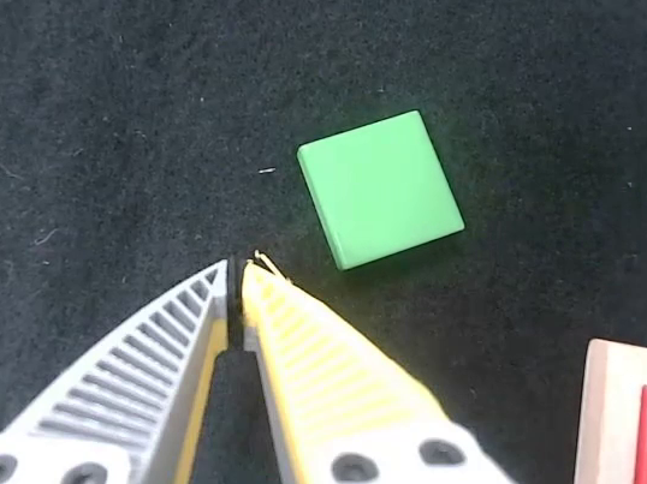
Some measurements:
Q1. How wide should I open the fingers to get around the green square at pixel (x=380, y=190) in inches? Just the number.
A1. 1.4

